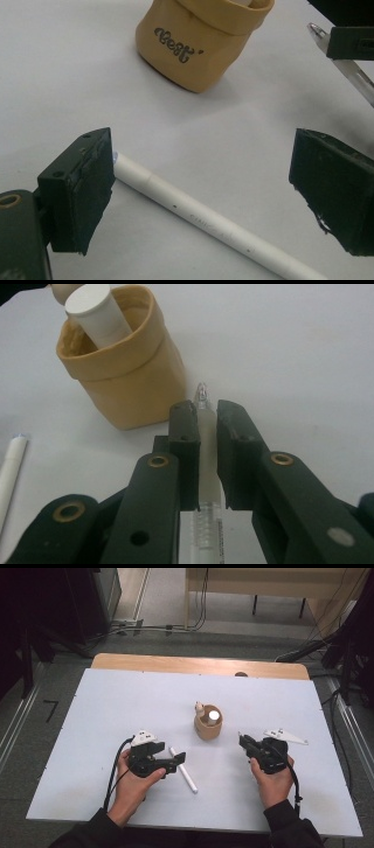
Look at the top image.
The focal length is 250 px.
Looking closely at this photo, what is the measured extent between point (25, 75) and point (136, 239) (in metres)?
0.126

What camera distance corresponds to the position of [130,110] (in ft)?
0.578

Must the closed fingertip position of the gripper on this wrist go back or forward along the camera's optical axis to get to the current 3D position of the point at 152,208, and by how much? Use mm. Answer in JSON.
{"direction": "forward", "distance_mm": 30}

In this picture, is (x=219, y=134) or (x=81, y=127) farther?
(x=219, y=134)

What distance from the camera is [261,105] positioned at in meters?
0.238

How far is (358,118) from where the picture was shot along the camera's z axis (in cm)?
29.6

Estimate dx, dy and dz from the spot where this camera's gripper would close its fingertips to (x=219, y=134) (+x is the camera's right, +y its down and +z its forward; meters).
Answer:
(0.019, -0.006, 0.084)

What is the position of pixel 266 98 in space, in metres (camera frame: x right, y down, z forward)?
(0.076, -0.040, 0.247)

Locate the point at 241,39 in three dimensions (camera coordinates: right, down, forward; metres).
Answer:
(0.037, -0.070, 0.177)

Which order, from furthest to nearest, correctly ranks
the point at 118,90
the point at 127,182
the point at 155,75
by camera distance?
the point at 155,75
the point at 118,90
the point at 127,182

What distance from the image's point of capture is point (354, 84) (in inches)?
8.38

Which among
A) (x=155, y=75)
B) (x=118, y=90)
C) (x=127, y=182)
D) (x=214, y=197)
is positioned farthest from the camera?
(x=155, y=75)

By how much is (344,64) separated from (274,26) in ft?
0.591

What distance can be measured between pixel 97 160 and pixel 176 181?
82mm

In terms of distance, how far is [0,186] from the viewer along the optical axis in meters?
0.118

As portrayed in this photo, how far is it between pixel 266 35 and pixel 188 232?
283 millimetres

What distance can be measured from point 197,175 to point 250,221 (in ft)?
0.143

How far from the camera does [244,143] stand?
20.0cm

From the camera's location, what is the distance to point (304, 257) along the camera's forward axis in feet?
0.532

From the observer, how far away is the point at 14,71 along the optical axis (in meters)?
0.158

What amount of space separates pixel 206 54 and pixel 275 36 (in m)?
0.206

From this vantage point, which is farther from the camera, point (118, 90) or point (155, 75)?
point (155, 75)

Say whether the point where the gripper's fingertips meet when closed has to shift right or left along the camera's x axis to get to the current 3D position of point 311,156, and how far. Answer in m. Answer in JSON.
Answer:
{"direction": "right", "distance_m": 0.038}

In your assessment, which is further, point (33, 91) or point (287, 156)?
point (287, 156)

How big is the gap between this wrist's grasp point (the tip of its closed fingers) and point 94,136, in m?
0.045

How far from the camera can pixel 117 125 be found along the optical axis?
0.165 meters

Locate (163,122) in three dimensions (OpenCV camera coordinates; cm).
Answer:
(-1.7, -1.3, 18.1)
